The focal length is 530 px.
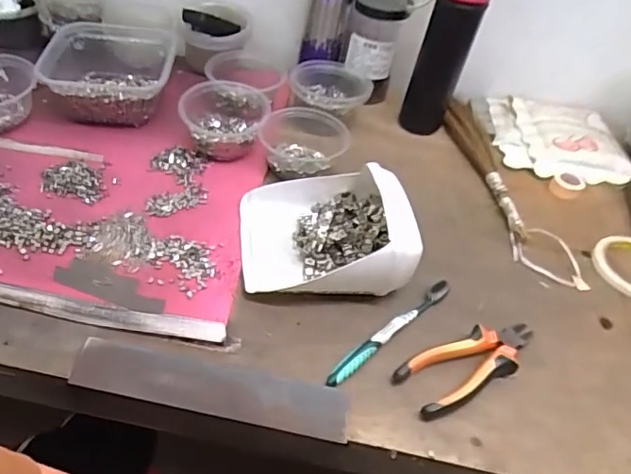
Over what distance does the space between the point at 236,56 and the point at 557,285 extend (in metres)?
0.508

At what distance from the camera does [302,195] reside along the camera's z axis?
62.7 centimetres

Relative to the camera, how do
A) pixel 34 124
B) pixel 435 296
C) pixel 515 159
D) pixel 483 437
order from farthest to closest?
pixel 515 159 > pixel 34 124 > pixel 435 296 > pixel 483 437

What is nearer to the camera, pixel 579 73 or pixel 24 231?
pixel 24 231

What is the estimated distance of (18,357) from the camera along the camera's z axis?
1.498ft

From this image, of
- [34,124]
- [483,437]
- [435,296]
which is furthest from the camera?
[34,124]

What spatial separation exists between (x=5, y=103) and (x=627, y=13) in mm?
884

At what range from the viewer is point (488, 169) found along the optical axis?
0.753m

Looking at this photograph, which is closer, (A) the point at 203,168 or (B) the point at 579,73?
(A) the point at 203,168

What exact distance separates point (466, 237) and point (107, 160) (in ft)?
1.480

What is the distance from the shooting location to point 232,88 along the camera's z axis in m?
0.695

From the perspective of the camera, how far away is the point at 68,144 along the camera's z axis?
64.7 centimetres

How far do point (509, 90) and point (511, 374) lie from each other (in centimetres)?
49.5

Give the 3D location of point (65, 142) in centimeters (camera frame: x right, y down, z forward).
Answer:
(-32.4, -12.3, 64.7)

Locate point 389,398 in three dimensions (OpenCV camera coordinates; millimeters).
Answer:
(65, 148, 503)

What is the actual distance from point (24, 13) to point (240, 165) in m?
0.443

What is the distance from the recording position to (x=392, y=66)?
792mm

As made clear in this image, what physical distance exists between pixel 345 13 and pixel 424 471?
0.596 metres

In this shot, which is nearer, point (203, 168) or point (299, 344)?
point (299, 344)

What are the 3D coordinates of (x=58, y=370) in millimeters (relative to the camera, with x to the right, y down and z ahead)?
(-233, 121, 455)

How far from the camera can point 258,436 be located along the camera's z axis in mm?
467

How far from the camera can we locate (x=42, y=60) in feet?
2.432

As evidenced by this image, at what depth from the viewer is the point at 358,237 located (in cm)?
58.0
